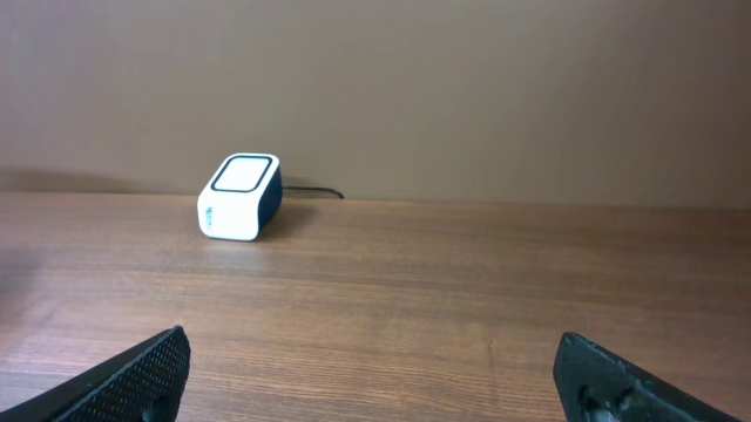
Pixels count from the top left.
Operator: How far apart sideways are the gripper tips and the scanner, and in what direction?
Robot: Left: 0.178 m
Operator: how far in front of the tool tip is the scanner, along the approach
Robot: ~0.393 m
